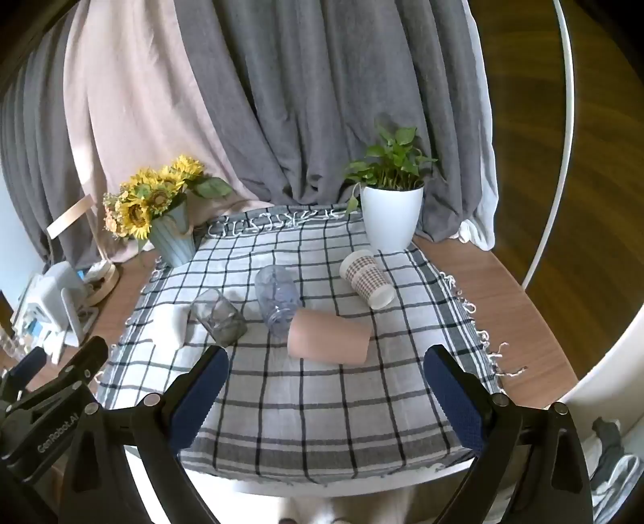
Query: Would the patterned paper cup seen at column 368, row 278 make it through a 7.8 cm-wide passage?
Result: yes
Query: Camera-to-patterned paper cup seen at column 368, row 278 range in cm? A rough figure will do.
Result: about 41 cm
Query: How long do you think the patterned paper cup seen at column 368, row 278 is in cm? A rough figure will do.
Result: about 11 cm
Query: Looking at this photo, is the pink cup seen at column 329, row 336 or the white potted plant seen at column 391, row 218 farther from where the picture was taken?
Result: the white potted plant
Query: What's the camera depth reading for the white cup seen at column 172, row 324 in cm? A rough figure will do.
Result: about 36 cm
